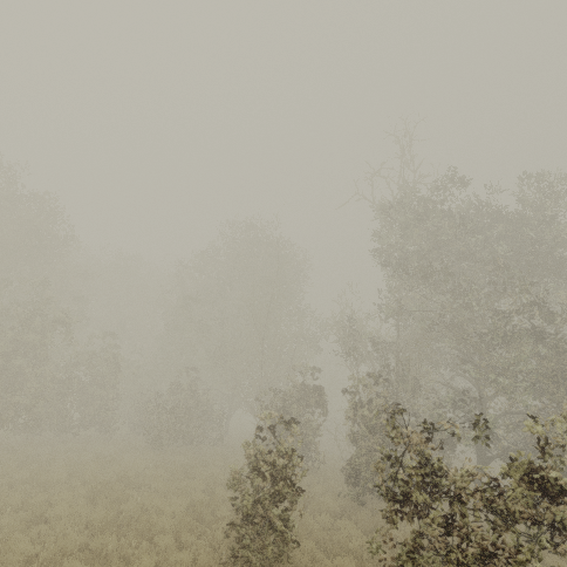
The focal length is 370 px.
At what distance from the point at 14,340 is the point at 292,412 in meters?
13.0

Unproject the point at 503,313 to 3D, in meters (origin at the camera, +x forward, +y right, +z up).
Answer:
(13.83, 7.93, -1.06)

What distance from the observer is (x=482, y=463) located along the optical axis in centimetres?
1634

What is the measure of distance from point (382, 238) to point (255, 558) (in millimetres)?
13147

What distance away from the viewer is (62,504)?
960 cm

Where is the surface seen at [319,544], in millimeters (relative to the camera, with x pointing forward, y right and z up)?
(10235, 935, -6900)

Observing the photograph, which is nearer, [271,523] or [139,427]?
[271,523]

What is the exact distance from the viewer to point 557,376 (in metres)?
13.5

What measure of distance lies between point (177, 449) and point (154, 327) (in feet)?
49.7

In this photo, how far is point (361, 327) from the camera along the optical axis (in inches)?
736

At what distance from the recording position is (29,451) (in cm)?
1590

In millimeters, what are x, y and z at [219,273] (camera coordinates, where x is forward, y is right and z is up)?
(30177, -5192, 849)

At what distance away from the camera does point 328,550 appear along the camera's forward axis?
9.64 m

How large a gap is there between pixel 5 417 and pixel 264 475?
47.9 feet

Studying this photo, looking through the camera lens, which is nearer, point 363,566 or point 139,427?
point 363,566

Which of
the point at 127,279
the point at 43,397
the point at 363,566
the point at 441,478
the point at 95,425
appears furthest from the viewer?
the point at 127,279

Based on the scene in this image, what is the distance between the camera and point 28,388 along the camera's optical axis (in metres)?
18.2

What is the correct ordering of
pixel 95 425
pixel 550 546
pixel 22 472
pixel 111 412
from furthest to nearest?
pixel 95 425
pixel 111 412
pixel 22 472
pixel 550 546

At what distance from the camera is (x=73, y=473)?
14.1m

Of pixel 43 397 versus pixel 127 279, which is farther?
pixel 127 279

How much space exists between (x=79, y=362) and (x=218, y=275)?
11.7m

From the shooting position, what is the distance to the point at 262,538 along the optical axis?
7471 mm

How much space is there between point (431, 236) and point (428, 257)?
1.44 m
